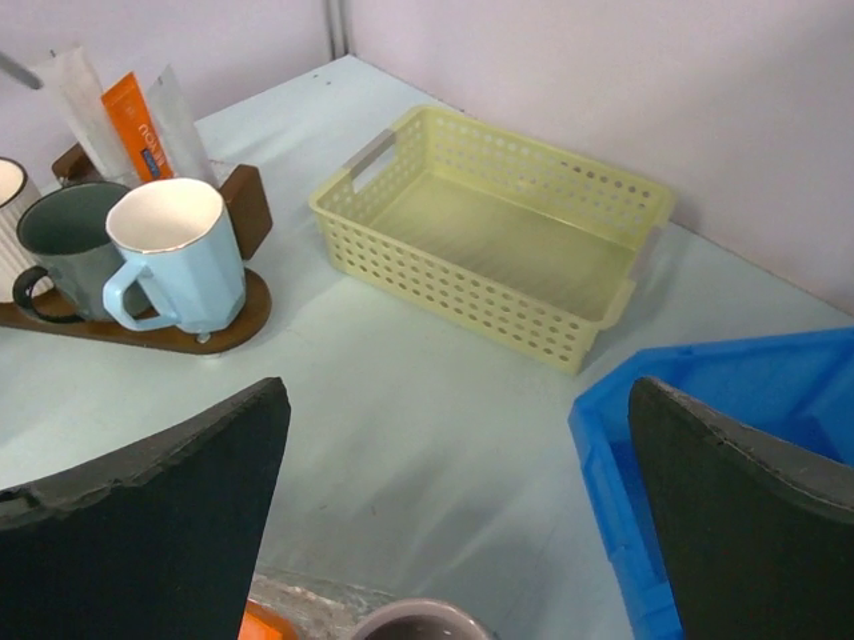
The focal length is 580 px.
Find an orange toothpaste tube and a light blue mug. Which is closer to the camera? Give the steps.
Orange toothpaste tube: pixel (126, 106), depth ≈ 49.9 cm
Light blue mug: pixel (168, 226), depth ≈ 45.3 cm
Compare the depths: 45.3 < 49.9
Answer: light blue mug
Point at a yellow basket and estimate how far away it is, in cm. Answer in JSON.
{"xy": [475, 219], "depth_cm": 63.2}
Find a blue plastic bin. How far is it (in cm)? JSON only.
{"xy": [841, 390], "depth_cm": 45.3}
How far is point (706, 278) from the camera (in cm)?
59.0
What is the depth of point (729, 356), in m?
0.399
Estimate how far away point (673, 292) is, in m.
0.576
